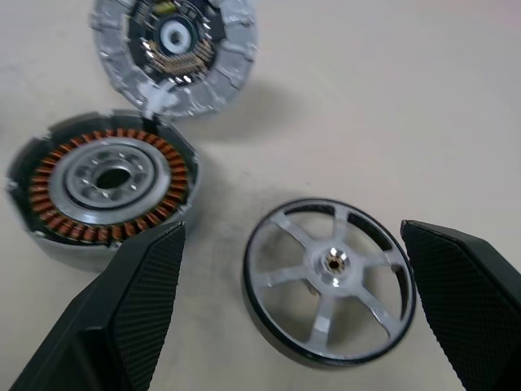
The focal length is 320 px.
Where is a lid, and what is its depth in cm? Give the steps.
Pixel: (177, 56)
Opposite edges: (102, 60), (253, 60)
Size in pixels = 253 - 102 = 151 px
Actual size: about 8.8 cm
Distance = focal length * actual size / size in pixels = 320 * 8.8 / 151 = 18.6 cm
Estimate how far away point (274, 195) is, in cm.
20.0
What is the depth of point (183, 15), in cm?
17.9
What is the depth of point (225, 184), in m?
0.202
